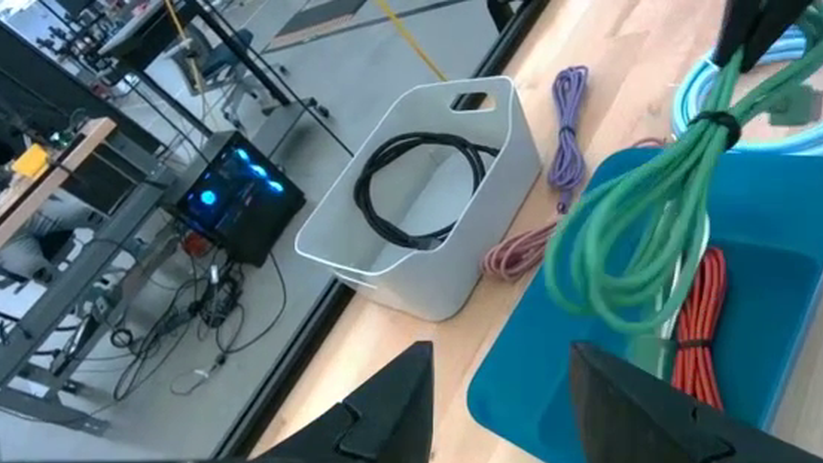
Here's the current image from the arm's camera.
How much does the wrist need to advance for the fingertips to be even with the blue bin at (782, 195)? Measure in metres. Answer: 0.15 m
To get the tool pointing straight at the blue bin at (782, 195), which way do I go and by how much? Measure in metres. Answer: 0.16 m to the right, 0.01 m up
